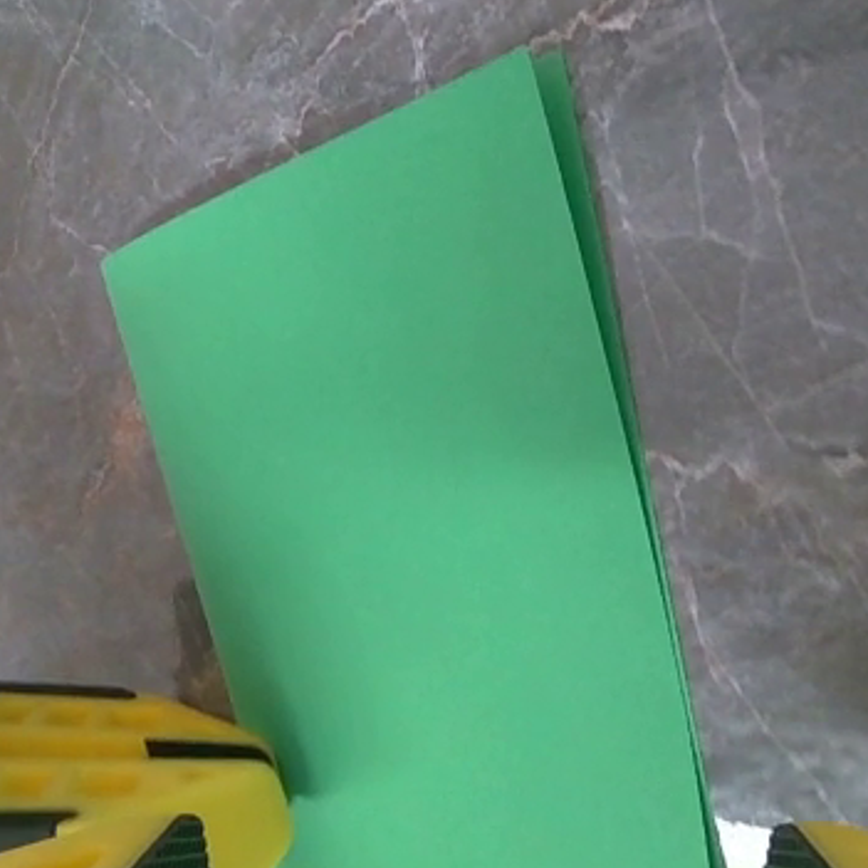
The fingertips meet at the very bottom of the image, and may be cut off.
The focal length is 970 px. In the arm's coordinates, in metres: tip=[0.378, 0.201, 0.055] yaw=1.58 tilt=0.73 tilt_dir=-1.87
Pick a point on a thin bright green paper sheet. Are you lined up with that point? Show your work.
Thin bright green paper sheet: pixel (369, 337)
Spot straight below the gripper: (678, 723)
Offset right in the picture ≈ -0.050 m
Offset up in the picture ≈ 0.045 m
Picture right, in the arm's axes = (cos(yaw), sin(yaw)) = (cos(1.58), sin(1.58)) = (-0.009, 1.000)
Picture up, in the arm's axes = (-sin(yaw), cos(yaw)) = (-1.000, -0.009)
Move = offset right × picture right + offset up × picture up = -0.050 × (-0.009, 1.000) + 0.045 × (-1.000, -0.009) = (-0.045, -0.050) m
Target = tip + move = (0.378, 0.201) + (-0.045, -0.050) = (0.333, 0.151) m
Length of the move = √((-0.045)² + (-0.050)²) = 0.067 m
Lined up (within 0.02 m)? 0.067 ≥ 0.02, so no
